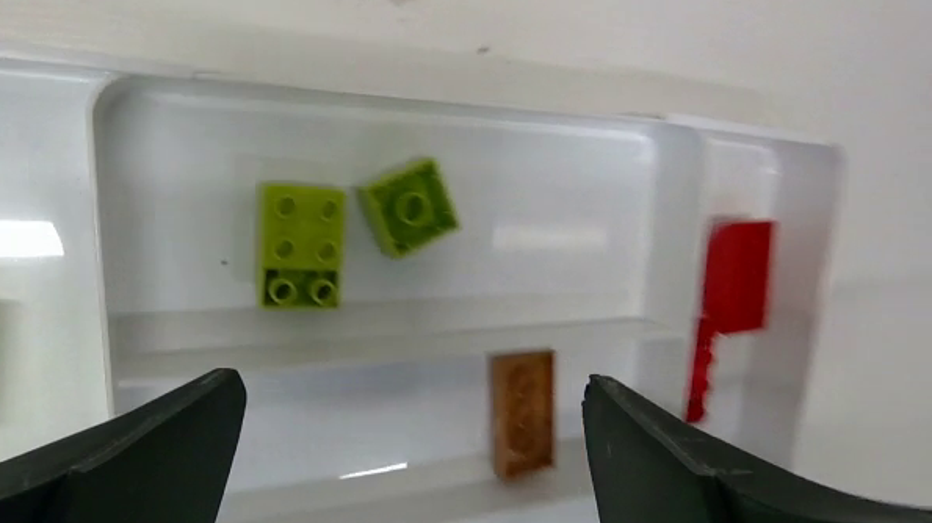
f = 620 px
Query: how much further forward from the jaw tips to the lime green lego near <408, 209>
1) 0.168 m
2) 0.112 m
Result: 2
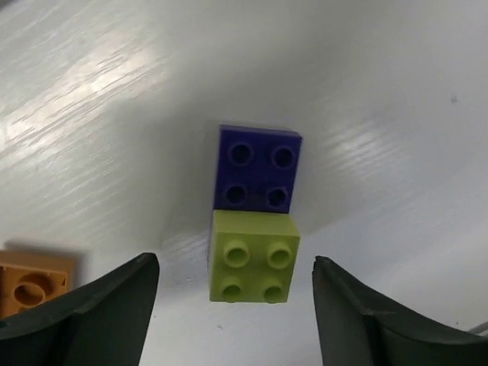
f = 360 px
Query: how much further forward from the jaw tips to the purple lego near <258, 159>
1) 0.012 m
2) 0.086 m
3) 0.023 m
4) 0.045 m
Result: 3
